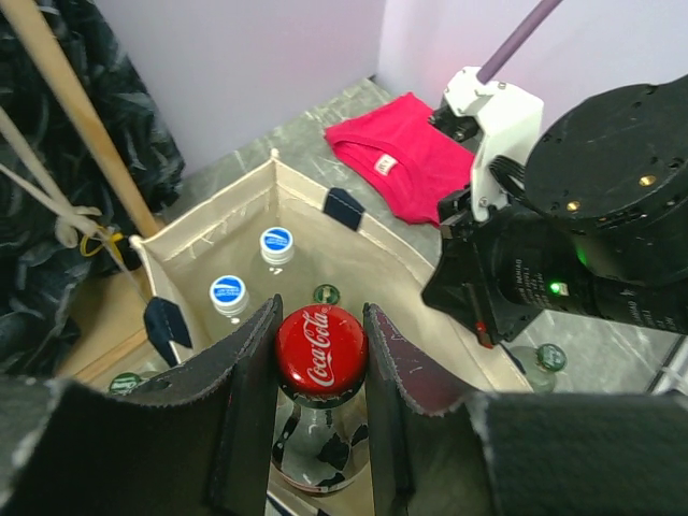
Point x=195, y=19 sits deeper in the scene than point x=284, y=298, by 3.8 inches.
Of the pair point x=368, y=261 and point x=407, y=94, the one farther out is point x=407, y=94.
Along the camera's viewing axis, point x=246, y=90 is 26.3 inches out.
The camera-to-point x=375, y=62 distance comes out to 33.7 inches.
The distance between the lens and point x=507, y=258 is 9.5 inches.
